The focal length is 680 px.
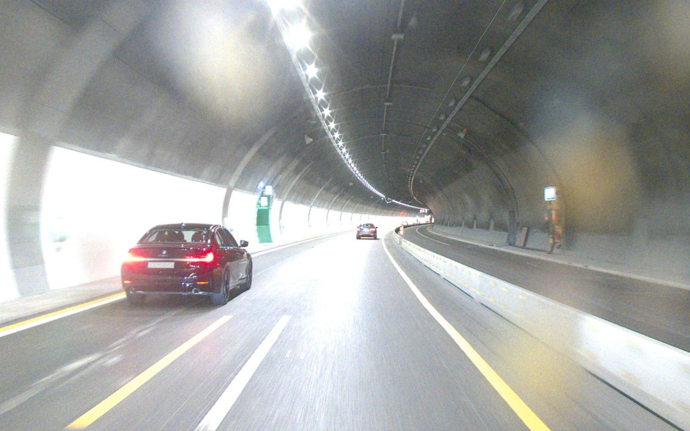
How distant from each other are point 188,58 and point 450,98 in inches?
764

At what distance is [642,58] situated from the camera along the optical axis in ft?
60.5

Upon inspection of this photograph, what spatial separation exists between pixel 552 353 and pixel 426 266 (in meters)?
15.9

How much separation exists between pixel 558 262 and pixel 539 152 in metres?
7.64

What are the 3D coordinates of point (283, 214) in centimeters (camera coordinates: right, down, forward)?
(-502, -4, 5557)

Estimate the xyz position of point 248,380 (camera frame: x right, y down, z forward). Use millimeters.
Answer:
(-936, 1526, 6600)

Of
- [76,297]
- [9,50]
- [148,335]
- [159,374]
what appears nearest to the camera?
[159,374]

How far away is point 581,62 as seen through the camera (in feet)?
70.2

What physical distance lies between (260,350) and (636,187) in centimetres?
1972

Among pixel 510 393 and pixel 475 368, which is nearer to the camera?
pixel 510 393

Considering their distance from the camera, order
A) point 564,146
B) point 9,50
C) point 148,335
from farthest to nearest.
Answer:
point 564,146 > point 9,50 > point 148,335

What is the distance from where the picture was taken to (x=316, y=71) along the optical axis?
2754cm

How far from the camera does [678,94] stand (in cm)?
1839

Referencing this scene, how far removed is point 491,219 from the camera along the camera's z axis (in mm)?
53482

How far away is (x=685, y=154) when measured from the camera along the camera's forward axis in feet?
65.0

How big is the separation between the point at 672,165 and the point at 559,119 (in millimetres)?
7014

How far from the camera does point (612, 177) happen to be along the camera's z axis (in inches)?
1024

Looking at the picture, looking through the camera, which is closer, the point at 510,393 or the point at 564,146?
the point at 510,393

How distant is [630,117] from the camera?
21790 mm

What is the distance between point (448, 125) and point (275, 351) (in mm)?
35915

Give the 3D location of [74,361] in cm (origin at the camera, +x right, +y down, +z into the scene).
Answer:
(-294, 151, 743)

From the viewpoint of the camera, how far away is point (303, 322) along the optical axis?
1041cm
